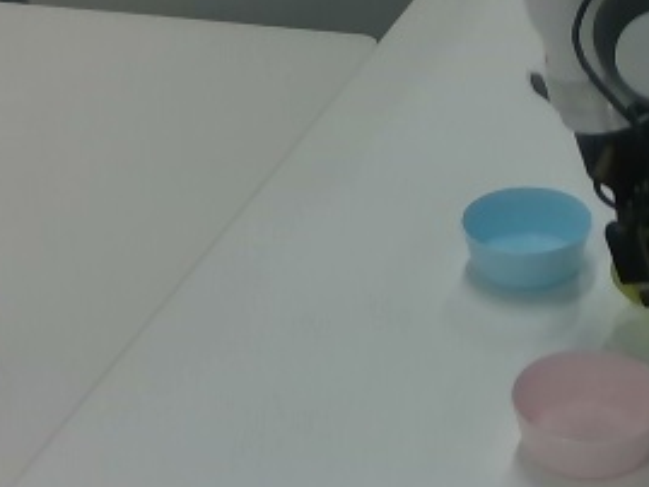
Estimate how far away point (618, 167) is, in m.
1.14
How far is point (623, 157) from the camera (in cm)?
113.2
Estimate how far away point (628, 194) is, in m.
1.15
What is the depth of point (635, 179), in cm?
114.1
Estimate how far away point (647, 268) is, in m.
1.16
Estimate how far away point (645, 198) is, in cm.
116.0
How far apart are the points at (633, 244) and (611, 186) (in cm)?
5.0
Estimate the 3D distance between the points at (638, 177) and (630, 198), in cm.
2.0
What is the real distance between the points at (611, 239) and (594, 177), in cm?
5.4
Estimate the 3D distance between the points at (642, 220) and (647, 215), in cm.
0.6
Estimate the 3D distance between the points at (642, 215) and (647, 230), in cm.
2.6
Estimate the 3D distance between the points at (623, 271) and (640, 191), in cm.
6.4
